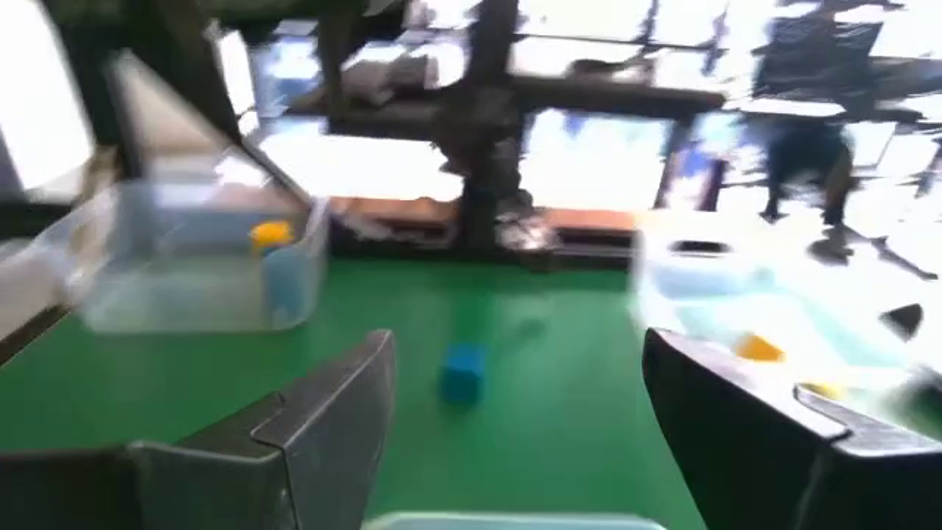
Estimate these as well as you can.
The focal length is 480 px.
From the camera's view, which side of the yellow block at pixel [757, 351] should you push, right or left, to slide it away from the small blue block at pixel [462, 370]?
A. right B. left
B.

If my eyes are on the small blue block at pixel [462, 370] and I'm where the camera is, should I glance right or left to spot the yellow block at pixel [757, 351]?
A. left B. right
B.

